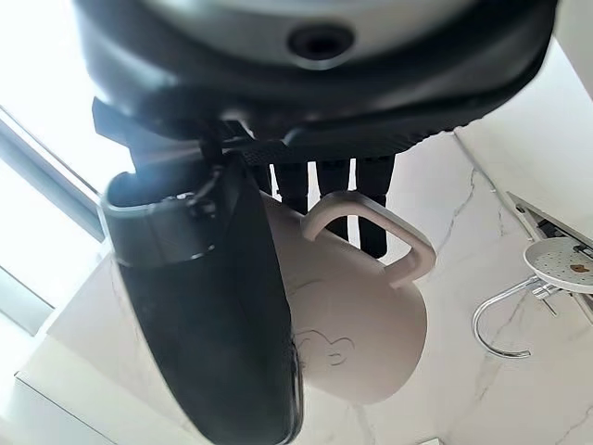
What distance separates pixel [564, 137] from the camera? Use metres. Answer in JSON.
=> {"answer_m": 0.316}
Tell me if pixel [442, 119] is farther away than pixel [388, 336]. Answer in JSON.
=> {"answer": false}
is pixel [416, 348] closer than 0.06 metres to the camera
Answer in JSON.
=> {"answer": false}
What distance separates pixel [383, 321] from the camera? Use metres. Answer in JSON.
=> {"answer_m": 0.118}
From the camera, how far is pixel [242, 321]? Use metres. Answer in JSON.
=> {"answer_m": 0.064}
